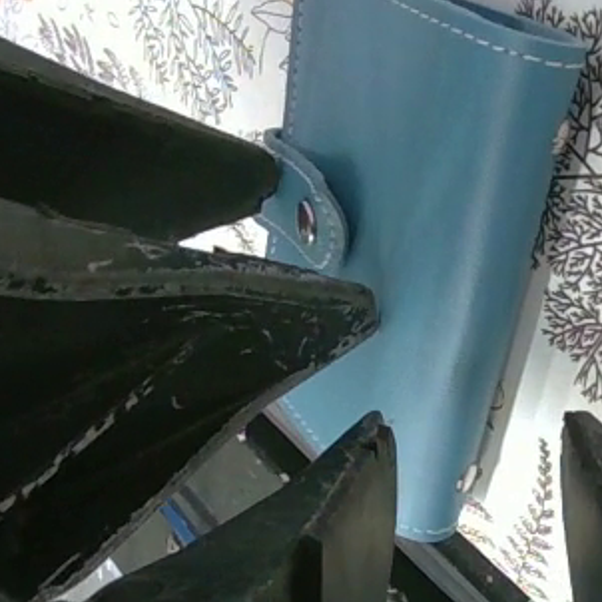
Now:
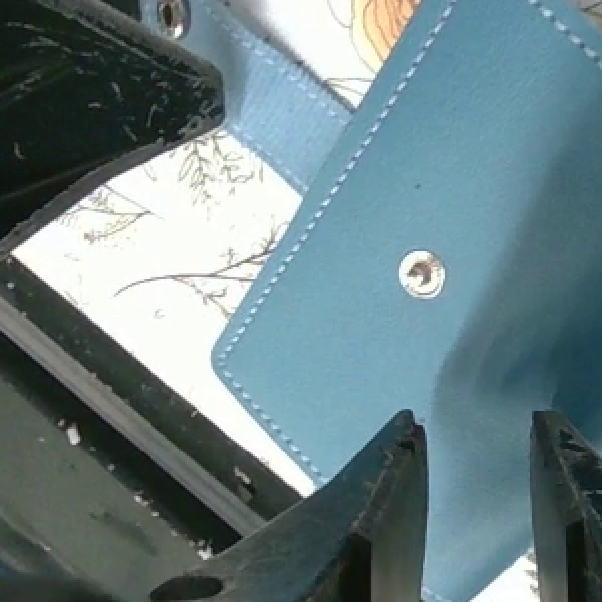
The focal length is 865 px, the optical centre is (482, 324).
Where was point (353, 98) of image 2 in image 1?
[272, 21]
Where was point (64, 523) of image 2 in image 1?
hidden
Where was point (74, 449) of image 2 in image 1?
hidden
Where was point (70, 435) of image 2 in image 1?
hidden
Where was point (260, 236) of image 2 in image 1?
hidden
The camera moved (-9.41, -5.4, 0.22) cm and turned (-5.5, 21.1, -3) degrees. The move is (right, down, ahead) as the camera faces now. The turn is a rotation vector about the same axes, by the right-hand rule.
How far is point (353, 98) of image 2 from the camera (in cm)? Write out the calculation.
Same point in image 1: (272, 21)
Lens distortion: small
Without the rotation = (272, 21) rotated by (5.5, -21.1, 3) degrees = (-114, -166)
Shift in x = -114 - 353 = -467 px
Pixels from centre = -114 - 482 = -596 px
Depth = (focal length · move right - pixels from centre · move ahead) / shift = (865 · (-9.41) - (-596) · 0.22) / (-467) = (-8139.65 - (-131.12)) / (-467) = -8008.53 / (-467) = 17.1 cm
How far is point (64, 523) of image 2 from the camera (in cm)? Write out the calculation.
Same point in image 1: hidden, so can't triangulate
Estimated depth ≈ 23.9 cm
